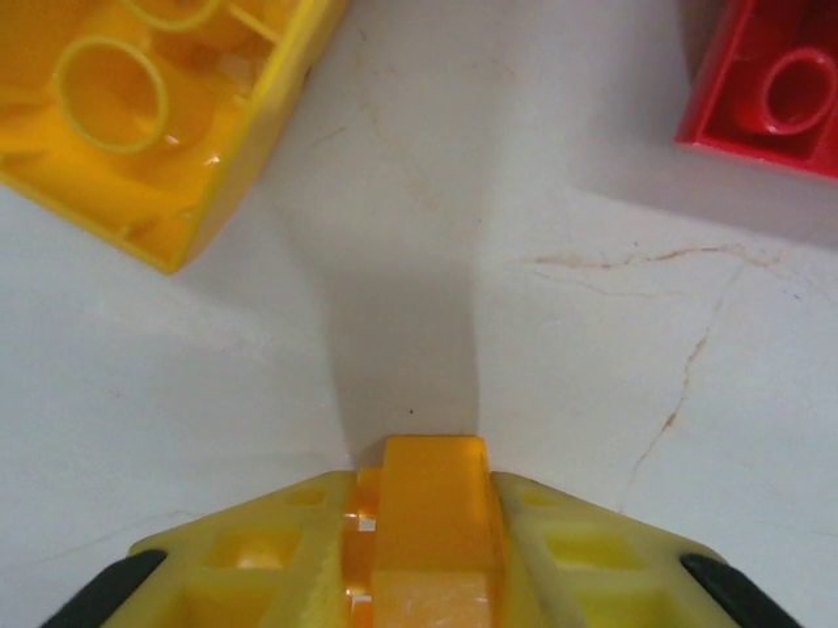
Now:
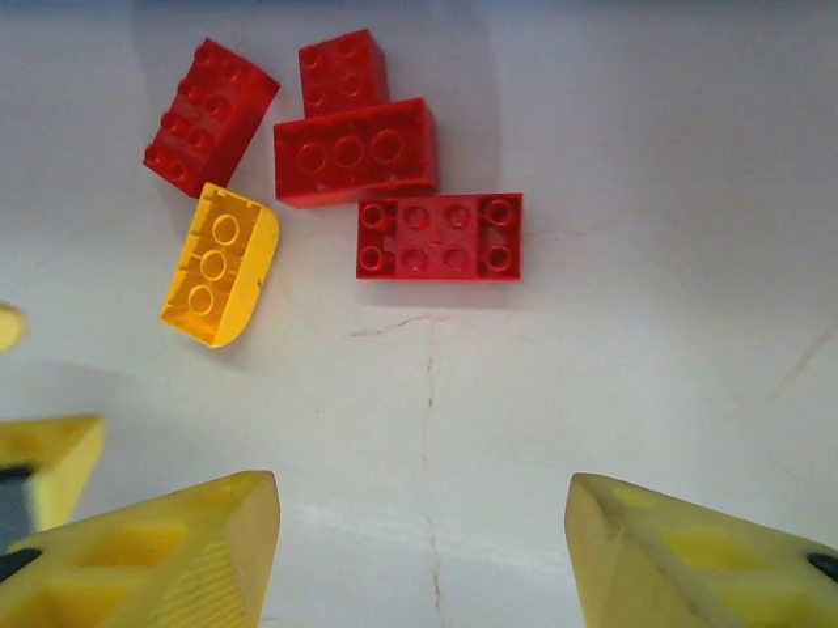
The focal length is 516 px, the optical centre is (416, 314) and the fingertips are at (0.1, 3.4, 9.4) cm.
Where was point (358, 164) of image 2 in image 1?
out of view
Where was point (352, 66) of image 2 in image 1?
out of view
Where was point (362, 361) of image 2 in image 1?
[547, 323]
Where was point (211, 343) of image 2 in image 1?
[158, 253]
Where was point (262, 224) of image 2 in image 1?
out of view
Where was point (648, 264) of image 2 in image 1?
out of view
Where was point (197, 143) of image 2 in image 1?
out of view
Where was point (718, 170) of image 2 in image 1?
out of view
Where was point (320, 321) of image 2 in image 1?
[462, 210]
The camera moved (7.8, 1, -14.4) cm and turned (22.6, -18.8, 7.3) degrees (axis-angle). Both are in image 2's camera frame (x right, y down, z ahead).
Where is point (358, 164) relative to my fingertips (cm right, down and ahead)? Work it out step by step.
Match in image 1: out of view, so can't triangulate
Depth ≈ 19.8 cm
Right of the camera = (x - centre x) × depth / focal length = (358 - 416) × 19.8 / 516 = -2.2 cm
Down from the camera = (y - centre y) × depth / focal length = (164 - 314) × 19.8 / 516 = -5.8 cm
Offset = (right, down, depth) - fingertips = (-2.2, -5.8, 19.8) - (0.1, 3.4, 9.4) = (-2.3, -9.2, 10.4) cm
If I closed now, would that point be between the fingertips? no
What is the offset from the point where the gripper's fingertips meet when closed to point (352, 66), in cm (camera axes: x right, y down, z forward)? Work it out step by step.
Match in image 1: out of view, so can't triangulate
Depth ≈ 20.0 cm
Right of the camera = (x - centre x) × depth / focal length = (352 - 416) × 20.0 / 516 = -2.5 cm
Down from the camera = (y - centre y) × depth / focal length = (66 - 314) × 20.0 / 516 = -9.6 cm
Offset = (right, down, depth) - fingertips = (-2.5, -9.6, 20.0) - (0.1, 3.4, 9.4) = (-2.6, -13.0, 10.6) cm
If I closed now, would that point be between the fingertips? no
